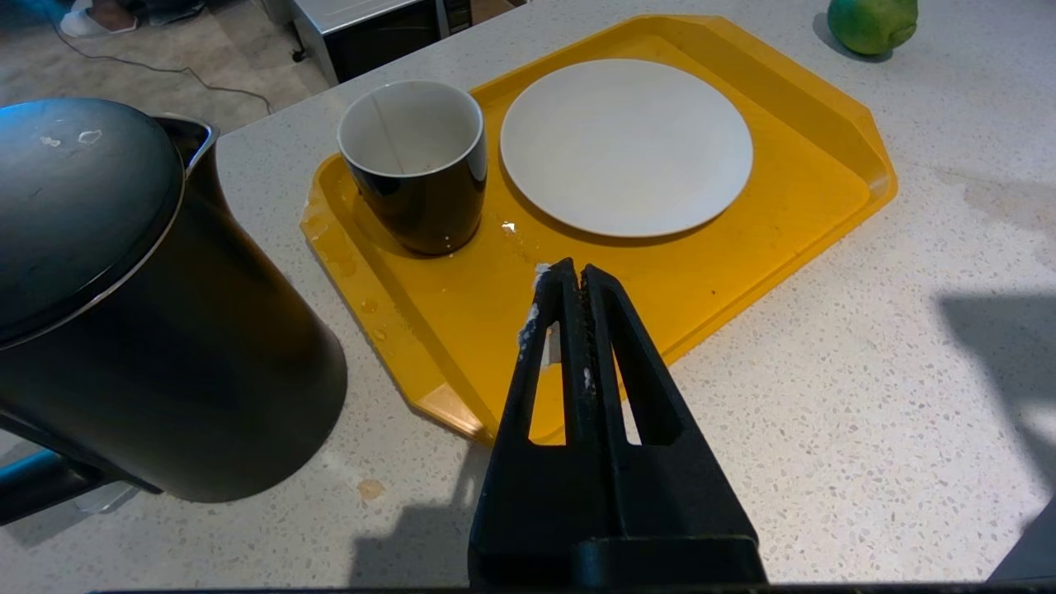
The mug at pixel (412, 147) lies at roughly 38.5 cm from the camera.
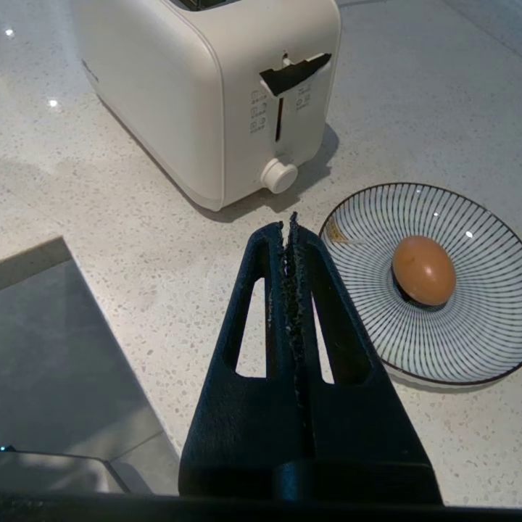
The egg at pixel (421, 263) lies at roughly 36.0 cm from the camera.
